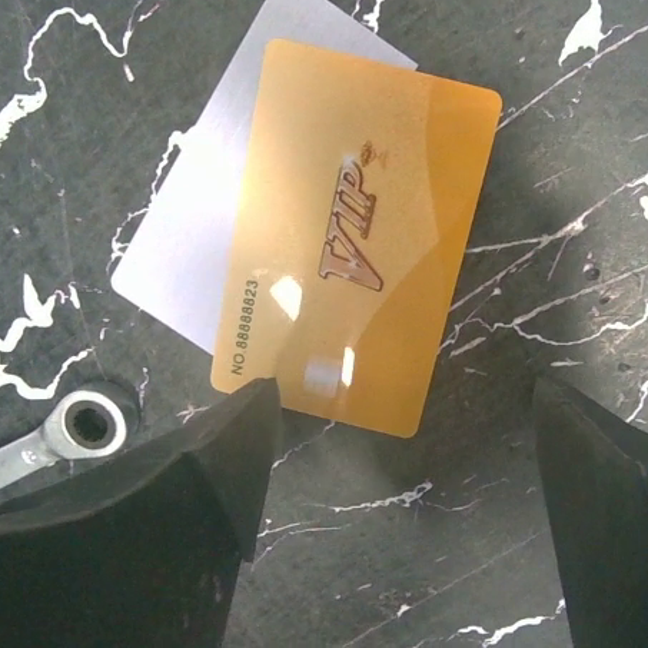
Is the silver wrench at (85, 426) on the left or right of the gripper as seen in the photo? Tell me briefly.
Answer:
In this image, the silver wrench at (85, 426) sits on the gripper's left.
